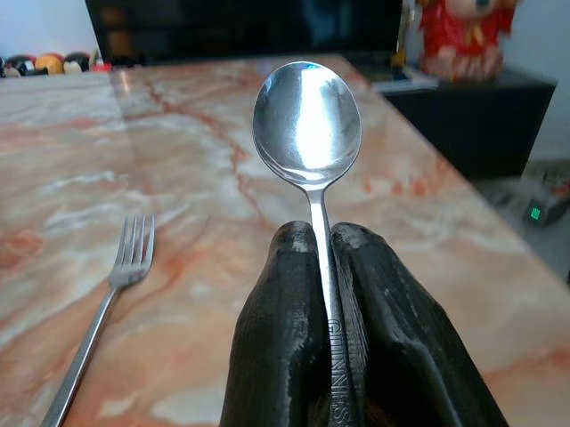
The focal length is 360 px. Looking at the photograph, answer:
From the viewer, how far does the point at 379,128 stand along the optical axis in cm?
39.8

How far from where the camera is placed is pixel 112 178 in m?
0.33

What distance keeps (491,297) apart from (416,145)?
0.661 feet

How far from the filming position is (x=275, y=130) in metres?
0.13

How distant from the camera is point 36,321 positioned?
7.63 inches

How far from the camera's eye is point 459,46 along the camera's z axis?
3.926 feet

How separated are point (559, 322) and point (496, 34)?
134.5 centimetres

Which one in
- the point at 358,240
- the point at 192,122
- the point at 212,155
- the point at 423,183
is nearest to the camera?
the point at 358,240

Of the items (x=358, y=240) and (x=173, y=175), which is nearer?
(x=358, y=240)

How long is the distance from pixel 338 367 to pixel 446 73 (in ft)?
4.46

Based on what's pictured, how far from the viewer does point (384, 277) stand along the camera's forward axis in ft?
0.23

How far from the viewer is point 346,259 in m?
0.08

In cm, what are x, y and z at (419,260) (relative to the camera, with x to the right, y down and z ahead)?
(8.3, 3.1, 21.9)

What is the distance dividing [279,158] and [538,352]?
0.489ft

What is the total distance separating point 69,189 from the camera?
12.57 inches

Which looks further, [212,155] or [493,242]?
[212,155]

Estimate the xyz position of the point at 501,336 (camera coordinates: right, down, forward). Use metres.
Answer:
(0.105, 0.061, 0.172)
